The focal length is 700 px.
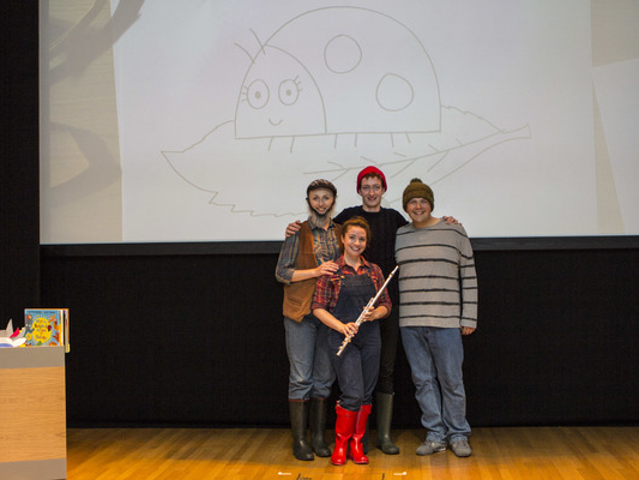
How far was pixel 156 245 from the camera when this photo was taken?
4.06m

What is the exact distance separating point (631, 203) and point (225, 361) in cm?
246

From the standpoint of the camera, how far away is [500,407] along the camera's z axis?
398 cm

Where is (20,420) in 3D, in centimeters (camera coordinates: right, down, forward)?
(-123, 74, 287)

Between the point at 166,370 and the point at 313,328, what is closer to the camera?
the point at 313,328

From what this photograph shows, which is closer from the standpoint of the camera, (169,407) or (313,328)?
(313,328)

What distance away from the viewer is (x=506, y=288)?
396 centimetres

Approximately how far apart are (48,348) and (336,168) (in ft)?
6.03

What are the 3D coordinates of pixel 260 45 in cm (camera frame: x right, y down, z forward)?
(-34, -113, 404)

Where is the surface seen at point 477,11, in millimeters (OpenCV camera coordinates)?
(897, -1294, 3968)

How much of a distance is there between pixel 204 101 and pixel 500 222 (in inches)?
72.1

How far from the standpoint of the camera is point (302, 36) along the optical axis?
13.2 ft

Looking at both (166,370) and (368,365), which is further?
(166,370)

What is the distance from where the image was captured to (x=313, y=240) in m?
3.45

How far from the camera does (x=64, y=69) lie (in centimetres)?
417

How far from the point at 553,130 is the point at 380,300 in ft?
4.86

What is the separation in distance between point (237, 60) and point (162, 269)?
1.30m

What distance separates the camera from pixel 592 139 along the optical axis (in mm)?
3895

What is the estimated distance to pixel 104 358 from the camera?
4.15 meters

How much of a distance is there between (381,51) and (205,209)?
1.36 m

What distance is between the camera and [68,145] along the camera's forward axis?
13.6 feet
